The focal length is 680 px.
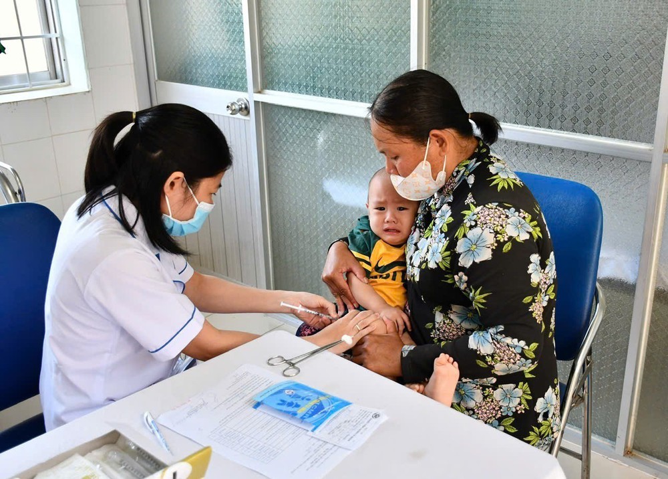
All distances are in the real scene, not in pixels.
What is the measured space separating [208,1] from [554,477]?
2.54 metres

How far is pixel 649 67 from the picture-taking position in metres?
1.79

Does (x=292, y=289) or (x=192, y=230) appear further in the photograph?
(x=292, y=289)

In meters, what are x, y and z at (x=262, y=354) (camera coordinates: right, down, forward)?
(-0.15, 0.23, 1.39)

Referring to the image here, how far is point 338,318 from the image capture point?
1.73 metres

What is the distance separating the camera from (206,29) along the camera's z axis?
3.02m

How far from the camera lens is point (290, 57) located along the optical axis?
2.70 meters

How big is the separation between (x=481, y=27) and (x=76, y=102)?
1.92m

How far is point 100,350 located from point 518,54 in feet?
4.67

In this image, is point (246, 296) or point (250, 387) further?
point (246, 296)

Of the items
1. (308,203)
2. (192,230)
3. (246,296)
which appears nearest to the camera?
(192,230)

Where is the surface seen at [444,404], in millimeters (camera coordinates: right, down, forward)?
(212, 316, 1308)

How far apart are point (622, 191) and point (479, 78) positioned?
549 millimetres

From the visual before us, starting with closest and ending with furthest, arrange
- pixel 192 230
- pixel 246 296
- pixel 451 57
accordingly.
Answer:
pixel 192 230, pixel 246 296, pixel 451 57

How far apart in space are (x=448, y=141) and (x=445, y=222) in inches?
6.9

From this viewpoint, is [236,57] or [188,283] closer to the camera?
[188,283]

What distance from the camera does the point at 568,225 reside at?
5.24ft

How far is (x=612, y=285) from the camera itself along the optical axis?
2039 mm

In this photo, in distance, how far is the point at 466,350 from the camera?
4.58ft

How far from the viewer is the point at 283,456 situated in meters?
1.06

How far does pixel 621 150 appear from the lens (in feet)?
6.11

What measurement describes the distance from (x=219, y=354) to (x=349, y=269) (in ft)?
1.53

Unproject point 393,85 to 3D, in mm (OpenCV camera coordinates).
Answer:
(129, -330, 1465)
